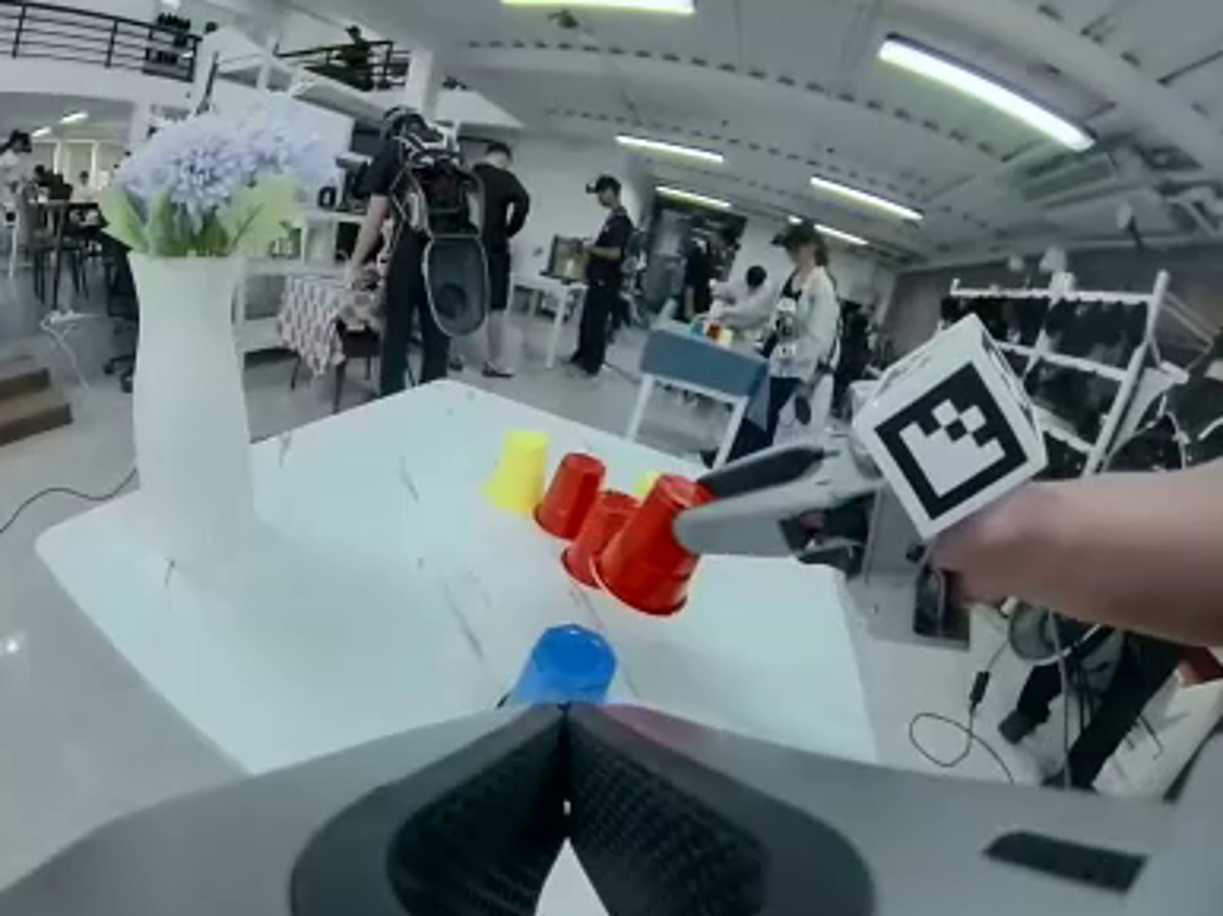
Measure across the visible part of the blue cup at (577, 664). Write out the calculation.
True size ~ 5.1 cm
Edge pixels: (524, 664), (616, 664)
Size in pixels = 616 - 524 = 92 px
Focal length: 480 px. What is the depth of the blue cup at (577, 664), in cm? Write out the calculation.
Depth = focal length * true size / size in pixels = 480 * 5.1 / 92 = 26.6 cm
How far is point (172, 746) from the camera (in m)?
0.208
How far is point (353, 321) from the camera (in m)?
2.143
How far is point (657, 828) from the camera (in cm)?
7.3
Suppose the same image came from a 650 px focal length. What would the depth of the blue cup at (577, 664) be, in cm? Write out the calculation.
Depth = focal length * true size / size in pixels = 650 * 5.1 / 92 = 36.0 cm
